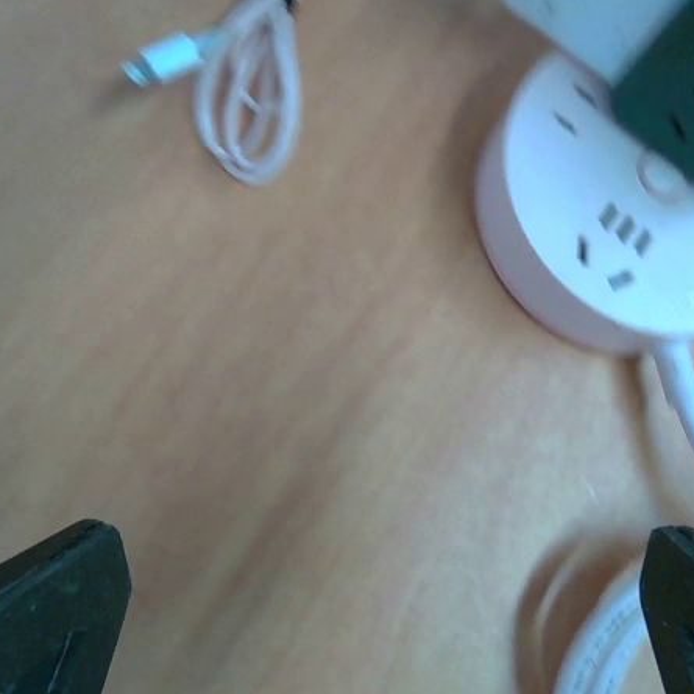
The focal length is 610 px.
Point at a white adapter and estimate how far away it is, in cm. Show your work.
Location: (616, 253)
Edges: (572, 340), (664, 161)
Size in the image = sqrt((664 - 572)^2 + (340 - 161)^2) = 201 px
Actual size: about 6.0 cm
Distance from the camera = focal length * actual size / size in the image = 610 * 6.0 / 201 = 18.2 cm
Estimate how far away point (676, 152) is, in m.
0.178
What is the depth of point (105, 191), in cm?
18.8
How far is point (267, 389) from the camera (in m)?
0.184
